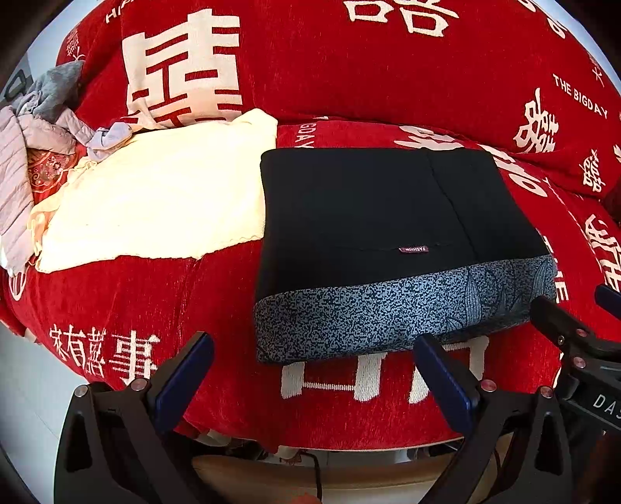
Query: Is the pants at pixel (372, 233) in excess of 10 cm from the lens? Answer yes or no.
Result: yes
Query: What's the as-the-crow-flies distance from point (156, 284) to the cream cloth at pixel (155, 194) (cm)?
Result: 16.7
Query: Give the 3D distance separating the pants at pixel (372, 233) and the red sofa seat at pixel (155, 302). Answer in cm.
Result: 21.6
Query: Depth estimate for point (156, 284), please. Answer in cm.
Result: 21.6
